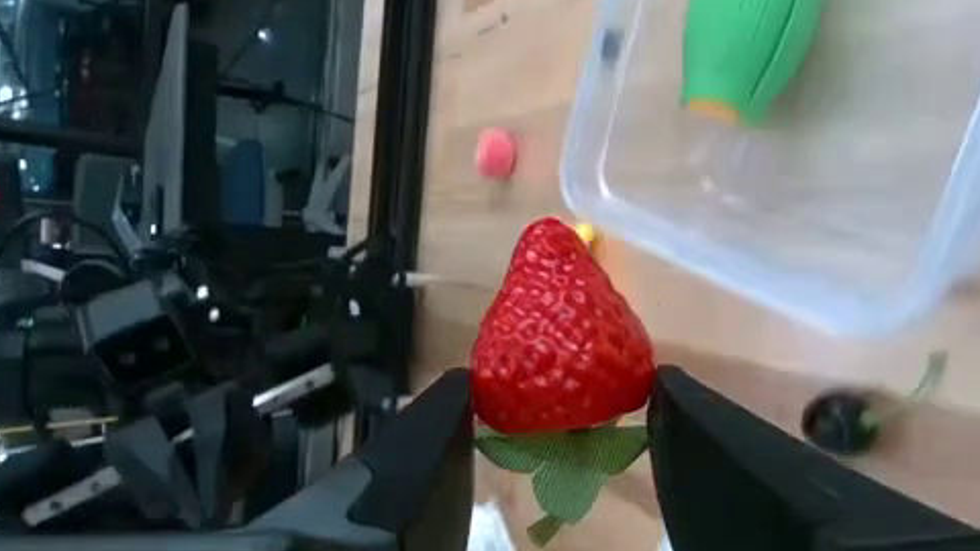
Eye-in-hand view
Q1. Give me the range from the camera to the red strawberry. (Unit: meters) Roughly is fine. Number only.
A1. 0.10

Q2. Would a 0.05 m slot accommodate the red strawberry widthwise?
A2. Yes.

